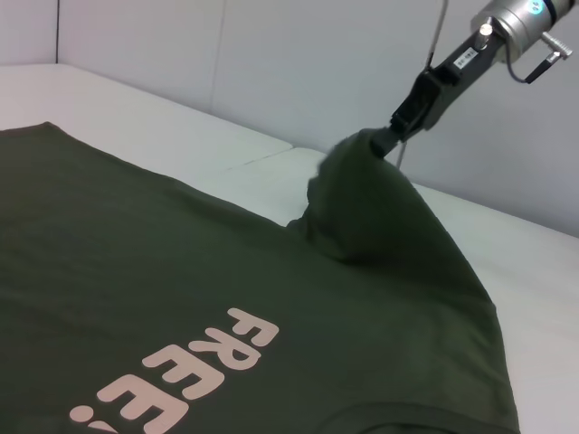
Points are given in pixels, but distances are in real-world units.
The straight-line distance between the spot at (61, 343) and the spot at (202, 99) is 73.3 centimetres.
The straight-line distance between the spot at (218, 297) and the spot at (47, 42) is 87.3 centimetres.
The straight-line distance between the spot at (577, 144) and the spot at (159, 165) is 57.8 centimetres.
Looking through the camera, the spot at (202, 99) is about 104.5 centimetres away.
Looking at the spot at (301, 32) and the spot at (47, 42), the camera sits closer to the spot at (301, 32).
Between the spot at (577, 144) and the spot at (218, 297), the more distant from the lens is the spot at (577, 144).
